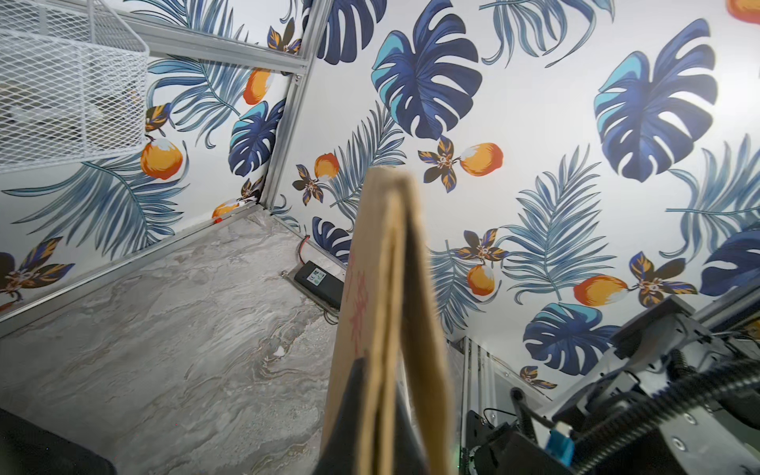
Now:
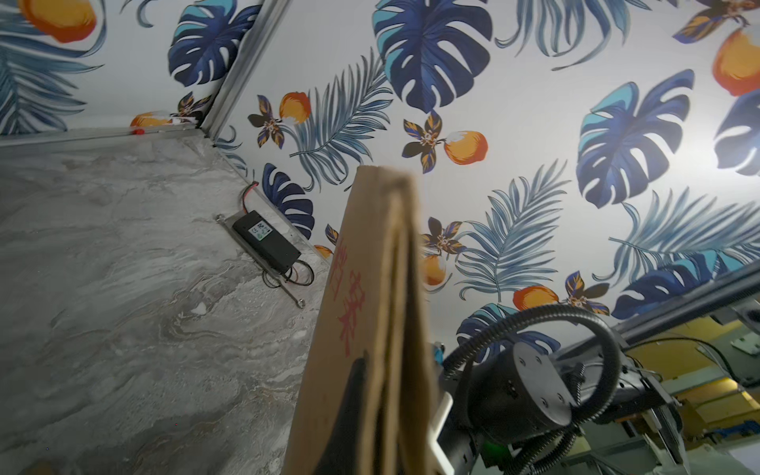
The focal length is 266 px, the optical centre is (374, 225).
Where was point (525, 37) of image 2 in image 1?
[509, 48]
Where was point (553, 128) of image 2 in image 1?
[565, 118]
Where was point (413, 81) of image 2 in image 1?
[418, 116]
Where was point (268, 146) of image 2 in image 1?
[312, 203]
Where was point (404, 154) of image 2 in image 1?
[425, 180]
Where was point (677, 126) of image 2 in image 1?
[706, 77]
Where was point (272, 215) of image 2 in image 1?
[324, 260]
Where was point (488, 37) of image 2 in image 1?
[475, 59]
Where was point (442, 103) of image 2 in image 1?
[448, 128]
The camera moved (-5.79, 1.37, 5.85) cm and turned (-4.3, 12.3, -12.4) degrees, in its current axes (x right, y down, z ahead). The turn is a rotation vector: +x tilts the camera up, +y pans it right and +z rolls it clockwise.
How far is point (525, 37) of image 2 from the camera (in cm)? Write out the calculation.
Same point in image 1: (509, 48)
Lens distortion: small, but non-square pixels can throw off triangulation
Depth ≈ 48.9 cm
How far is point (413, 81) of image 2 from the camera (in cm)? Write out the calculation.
Same point in image 1: (418, 116)
Lens distortion: small, but non-square pixels can throw off triangulation
Depth ≈ 56.2 cm
